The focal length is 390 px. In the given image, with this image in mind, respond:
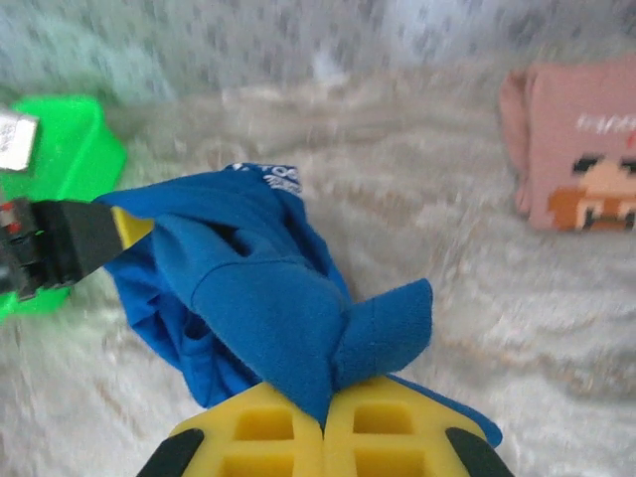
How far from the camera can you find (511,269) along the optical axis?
410 millimetres

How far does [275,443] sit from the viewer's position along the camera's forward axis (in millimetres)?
60

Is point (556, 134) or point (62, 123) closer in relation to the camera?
point (556, 134)

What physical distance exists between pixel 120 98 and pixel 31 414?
1.796 feet

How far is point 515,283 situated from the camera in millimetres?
404

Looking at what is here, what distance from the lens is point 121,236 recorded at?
0.982ft

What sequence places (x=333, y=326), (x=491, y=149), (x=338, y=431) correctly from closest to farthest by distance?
(x=338, y=431)
(x=333, y=326)
(x=491, y=149)

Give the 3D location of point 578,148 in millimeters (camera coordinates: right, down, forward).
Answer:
(271, -94, 401)

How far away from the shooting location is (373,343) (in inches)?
3.05

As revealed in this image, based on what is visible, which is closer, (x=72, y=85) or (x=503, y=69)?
(x=503, y=69)

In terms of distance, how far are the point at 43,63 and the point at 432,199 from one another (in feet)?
2.265

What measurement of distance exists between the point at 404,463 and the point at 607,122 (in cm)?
47.4

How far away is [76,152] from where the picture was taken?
72.1 centimetres

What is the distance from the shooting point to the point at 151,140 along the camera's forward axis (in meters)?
0.679

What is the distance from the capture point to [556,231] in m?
0.408

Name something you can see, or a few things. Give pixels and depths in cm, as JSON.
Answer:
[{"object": "salmon-pink t-shirt", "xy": [581, 149], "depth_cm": 40.0}]

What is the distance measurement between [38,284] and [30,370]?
444 millimetres

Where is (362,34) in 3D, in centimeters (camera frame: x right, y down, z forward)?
(5.7, -27.1, 51.1)
